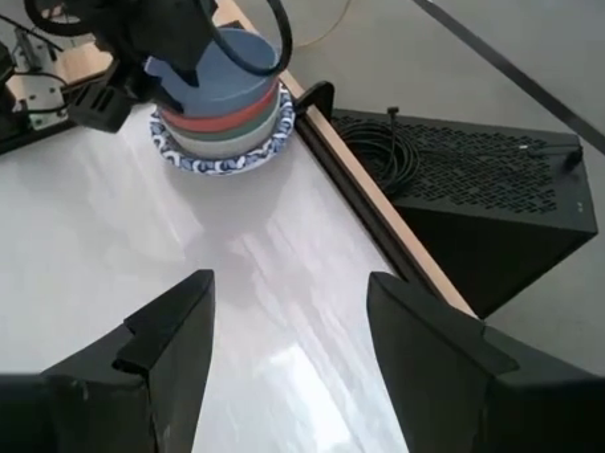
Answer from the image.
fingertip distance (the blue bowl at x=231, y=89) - 39.6 cm
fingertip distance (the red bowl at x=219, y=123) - 38.6 cm
